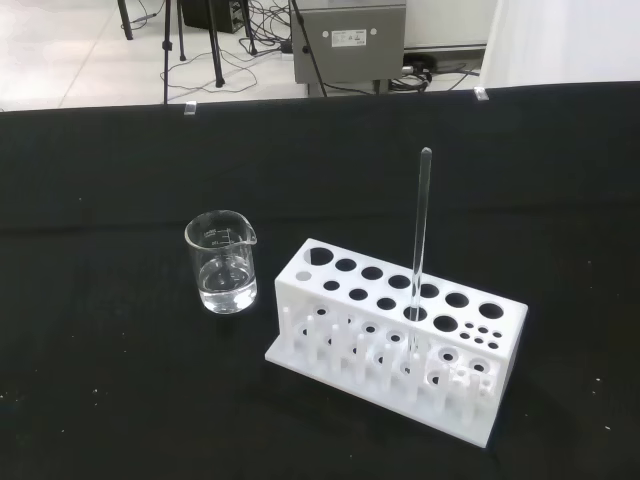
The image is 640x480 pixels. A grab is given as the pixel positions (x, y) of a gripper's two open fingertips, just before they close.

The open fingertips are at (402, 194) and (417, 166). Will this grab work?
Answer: Yes

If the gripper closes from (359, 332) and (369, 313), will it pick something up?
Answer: No

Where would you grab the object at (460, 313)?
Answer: [[405, 189], [414, 171]]

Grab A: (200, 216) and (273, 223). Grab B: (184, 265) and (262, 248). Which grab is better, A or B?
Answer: B

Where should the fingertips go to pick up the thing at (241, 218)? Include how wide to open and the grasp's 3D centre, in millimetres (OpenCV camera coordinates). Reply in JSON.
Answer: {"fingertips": [[180, 256], [263, 242]], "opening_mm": 90, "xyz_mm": [-108, 9, 658]}

